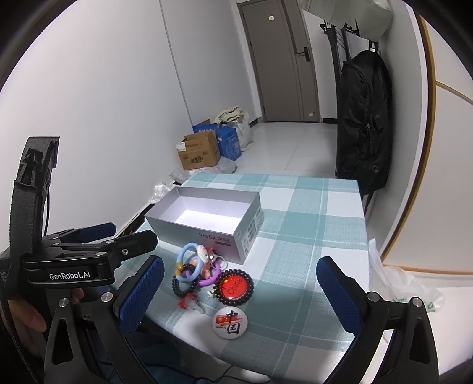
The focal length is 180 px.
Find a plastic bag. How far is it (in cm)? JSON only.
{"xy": [225, 165], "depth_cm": 131.2}
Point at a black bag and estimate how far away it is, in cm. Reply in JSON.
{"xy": [365, 120], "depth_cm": 34.6}
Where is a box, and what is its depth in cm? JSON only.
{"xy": [197, 151], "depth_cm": 120.1}
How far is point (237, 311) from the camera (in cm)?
19.1
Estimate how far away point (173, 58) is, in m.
1.015
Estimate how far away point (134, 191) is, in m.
1.032
